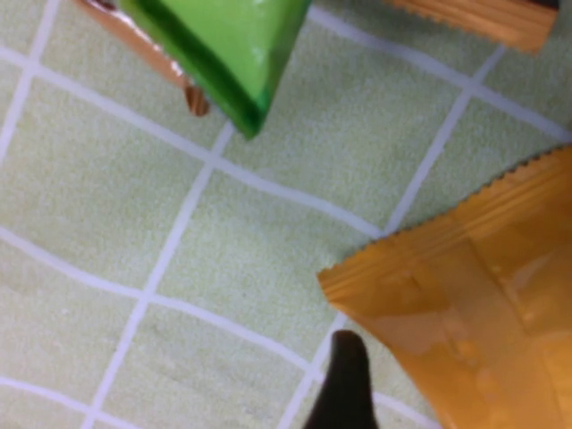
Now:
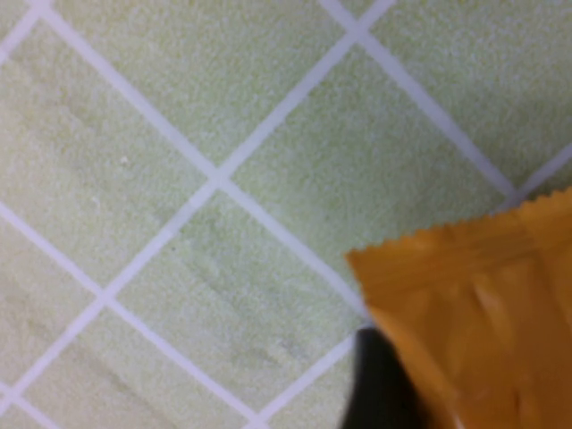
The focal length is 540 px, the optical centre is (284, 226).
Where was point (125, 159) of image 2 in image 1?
[71, 297]
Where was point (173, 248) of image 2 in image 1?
[132, 356]
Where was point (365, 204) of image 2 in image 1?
[271, 276]
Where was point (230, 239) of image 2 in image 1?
[174, 336]
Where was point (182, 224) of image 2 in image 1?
[132, 335]
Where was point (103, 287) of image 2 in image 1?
[88, 403]
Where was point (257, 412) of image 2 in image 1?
out of view
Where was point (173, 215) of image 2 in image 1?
[123, 330]
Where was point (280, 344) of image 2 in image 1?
[246, 412]
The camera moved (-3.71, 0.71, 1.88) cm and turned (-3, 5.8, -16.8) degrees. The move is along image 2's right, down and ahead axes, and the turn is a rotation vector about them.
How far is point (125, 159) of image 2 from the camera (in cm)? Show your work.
Same point in image 1: (71, 297)
Lens distortion: small
With the camera's turn undone = (71, 297) rotated by (3, -5.8, 16.8) degrees = (-2, 196)
Disparity in x = -2 - 125 = -127 px
Pixels from centre = -2 - 284 = -286 px
Depth = (focal length * move right - pixels from centre * move ahead) / disparity = (540 * (-3.71) - (-286) * 1.88) / (-127) = (-2003.4 - (-537.68)) / (-127) = -1465.72 / (-127) = 11.5 cm
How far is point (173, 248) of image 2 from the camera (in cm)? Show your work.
Same point in image 1: (132, 356)
Lens distortion: small
With the camera's turn undone = (132, 356) rotated by (3, -5.8, 16.8) degrees = (45, 272)
Disparity in x = 45 - 173 = -128 px
Pixels from centre = 45 - 284 = -239 px
Depth = (focal length * move right - pixels from centre * move ahead) / disparity = (540 * (-3.71) - (-239) * 1.88) / (-128) = (-2003.4 - (-449.32)) / (-128) = -1554.08 / (-128) = 12.1 cm
